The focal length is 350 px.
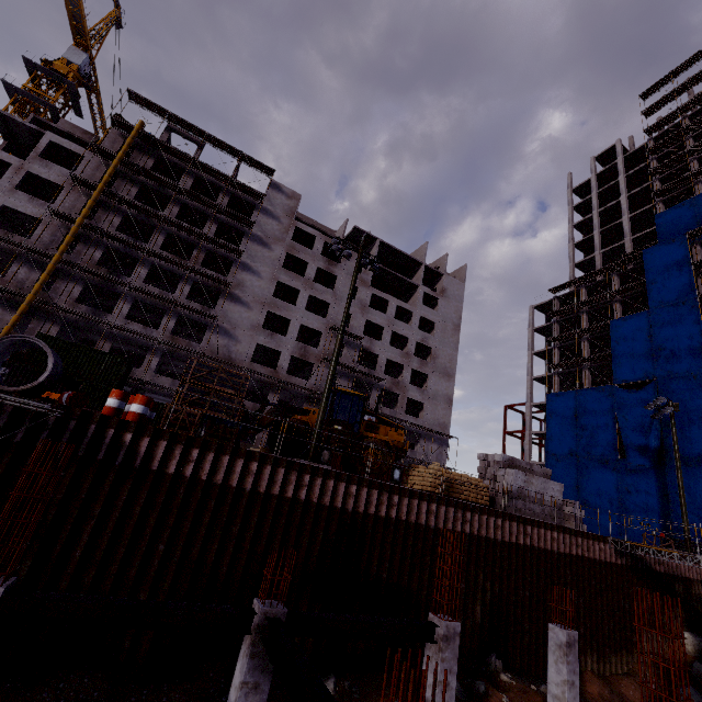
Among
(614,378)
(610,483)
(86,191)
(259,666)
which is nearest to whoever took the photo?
(259,666)

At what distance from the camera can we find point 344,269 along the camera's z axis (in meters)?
45.3

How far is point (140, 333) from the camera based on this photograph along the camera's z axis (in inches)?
1248

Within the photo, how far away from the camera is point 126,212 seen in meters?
34.8

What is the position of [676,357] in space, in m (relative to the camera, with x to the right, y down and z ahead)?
(32.08, 0.60, 34.62)

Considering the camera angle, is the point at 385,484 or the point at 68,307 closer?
the point at 385,484

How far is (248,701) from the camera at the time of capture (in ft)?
22.7

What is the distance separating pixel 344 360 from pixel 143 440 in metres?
31.8

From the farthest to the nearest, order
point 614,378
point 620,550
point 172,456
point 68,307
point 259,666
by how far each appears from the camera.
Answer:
1. point 614,378
2. point 68,307
3. point 620,550
4. point 172,456
5. point 259,666

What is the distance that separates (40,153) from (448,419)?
5225 cm

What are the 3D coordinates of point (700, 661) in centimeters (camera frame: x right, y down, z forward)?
(1904, 1694, 1912)

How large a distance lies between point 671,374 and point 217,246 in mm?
47912

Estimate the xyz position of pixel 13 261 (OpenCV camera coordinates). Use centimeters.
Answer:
(-3114, -825, 3241)

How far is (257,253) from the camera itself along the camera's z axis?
132 ft

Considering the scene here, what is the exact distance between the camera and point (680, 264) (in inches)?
1460

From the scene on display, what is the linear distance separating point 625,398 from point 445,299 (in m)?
24.8

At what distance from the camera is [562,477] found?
4028cm

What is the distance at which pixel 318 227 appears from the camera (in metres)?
50.0

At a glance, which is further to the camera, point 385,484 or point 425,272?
point 425,272

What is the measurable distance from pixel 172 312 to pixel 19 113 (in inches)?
1512

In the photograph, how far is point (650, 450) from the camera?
33438 mm

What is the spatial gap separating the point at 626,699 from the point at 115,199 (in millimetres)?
50175

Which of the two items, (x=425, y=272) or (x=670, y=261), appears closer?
(x=670, y=261)
